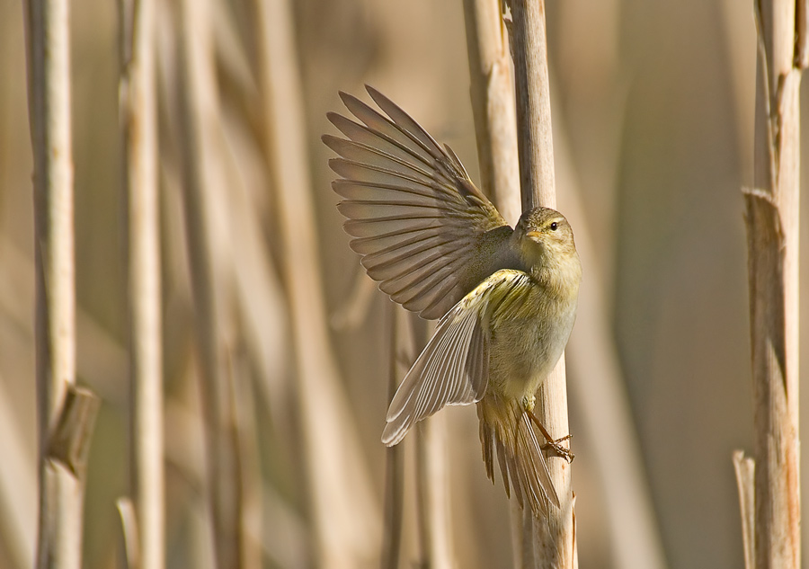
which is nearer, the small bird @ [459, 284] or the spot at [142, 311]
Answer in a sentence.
The nearer one is the small bird @ [459, 284].

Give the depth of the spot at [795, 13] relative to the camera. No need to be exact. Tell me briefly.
Somewhere near 17 in.

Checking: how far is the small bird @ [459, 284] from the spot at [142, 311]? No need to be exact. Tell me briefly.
Looks like 6 in.

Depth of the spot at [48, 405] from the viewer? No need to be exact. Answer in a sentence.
It's about 17 in away.

